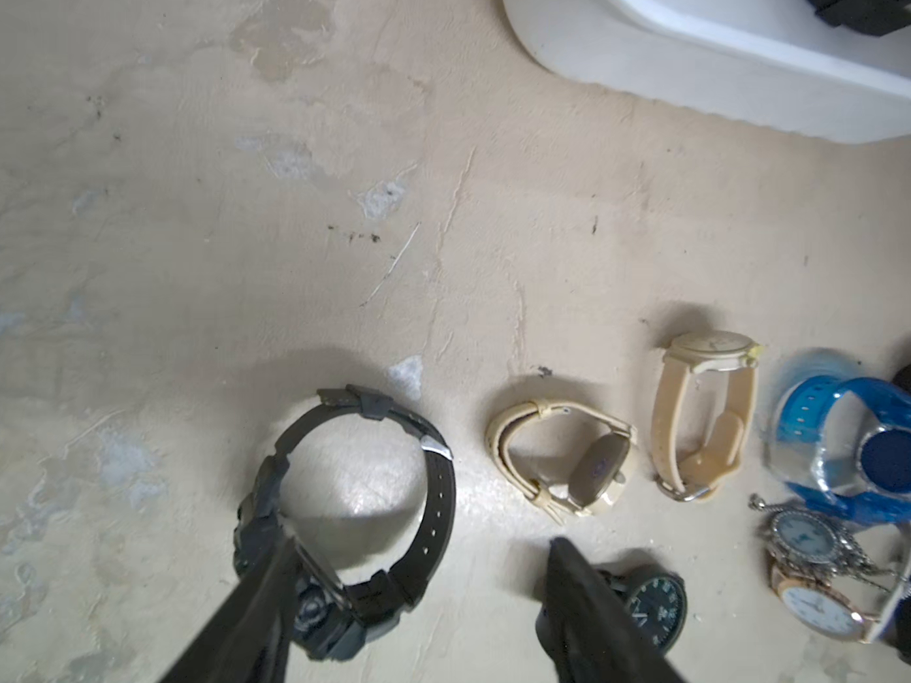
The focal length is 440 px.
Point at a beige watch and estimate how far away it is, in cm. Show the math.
Pixel: (707, 350)
Opposite edges: (685, 500), (719, 331)
Apparent span = sqrt((719 - 685)^2 + (500 - 331)^2) = 172 px
Real span: about 7.3 cm
Depth = focal length * real span / apparent span = 440 * 7.3 / 172 = 18.7 cm
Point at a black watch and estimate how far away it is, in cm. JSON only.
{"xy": [350, 615], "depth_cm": 13.5}
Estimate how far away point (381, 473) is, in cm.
18.1
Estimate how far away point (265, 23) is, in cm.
16.6
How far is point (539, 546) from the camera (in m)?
0.198
